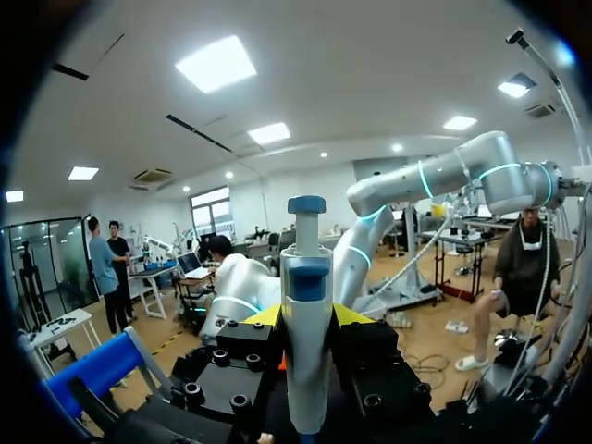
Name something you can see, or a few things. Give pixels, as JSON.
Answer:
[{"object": "pipette", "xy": [305, 306]}]

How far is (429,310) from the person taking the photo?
172.0 centimetres

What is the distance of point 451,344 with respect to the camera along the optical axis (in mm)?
1091

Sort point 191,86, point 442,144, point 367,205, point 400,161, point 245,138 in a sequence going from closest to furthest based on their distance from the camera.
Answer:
point 367,205, point 191,86, point 245,138, point 442,144, point 400,161

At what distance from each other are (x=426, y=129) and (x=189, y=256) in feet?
15.795

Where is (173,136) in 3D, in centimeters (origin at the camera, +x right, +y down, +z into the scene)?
(-185.8, -133.6, 206.2)

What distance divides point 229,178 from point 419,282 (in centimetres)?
483.1

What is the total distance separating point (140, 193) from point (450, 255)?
751.4 centimetres

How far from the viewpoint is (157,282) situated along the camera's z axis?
3691mm

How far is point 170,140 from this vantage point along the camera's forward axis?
2.123 metres

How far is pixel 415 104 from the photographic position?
219.2cm

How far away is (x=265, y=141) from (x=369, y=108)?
1864 mm

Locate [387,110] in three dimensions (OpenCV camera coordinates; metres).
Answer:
(1.294, -1.921, 2.500)

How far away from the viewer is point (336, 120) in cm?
284.4

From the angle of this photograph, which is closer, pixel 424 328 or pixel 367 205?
pixel 367 205

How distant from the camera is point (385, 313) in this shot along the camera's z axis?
160.0 centimetres

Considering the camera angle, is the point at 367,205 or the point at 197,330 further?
the point at 197,330

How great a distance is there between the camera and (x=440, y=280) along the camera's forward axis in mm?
2287
